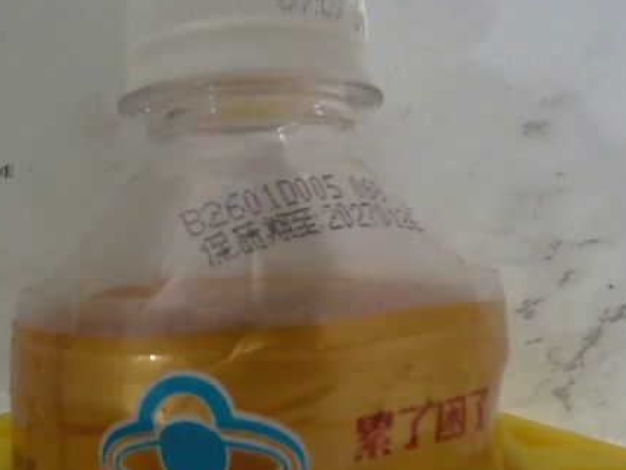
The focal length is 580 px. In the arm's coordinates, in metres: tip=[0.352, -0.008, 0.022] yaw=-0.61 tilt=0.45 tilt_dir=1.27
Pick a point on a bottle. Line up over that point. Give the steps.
Bottle: pixel (259, 366)
Where the gripper would land: (271, 436)
Offset right in the image ≈ 0.004 m
Offset up in the image ≈ 0.021 m
Image right, in the arm's axes = (cos(yaw), sin(yaw)) = (cos(-0.61), sin(-0.61)) = (0.820, -0.573)
Image up, in the arm's axes = (-sin(yaw), cos(yaw)) = (0.573, 0.820)
Move = offset right · image right + offset up · image up = 0.004 · (0.820, -0.573) + 0.021 · (0.573, 0.820) = (0.015, 0.015) m
Target = tip + move = (0.352, -0.008) + (0.015, 0.015) = (0.367, 0.007) m
Distance to move = √(0.015² + 0.015²) = 0.021 m
Lined up to begin with (within 0.02 m)? 0.021 ≥ 0.02, so no
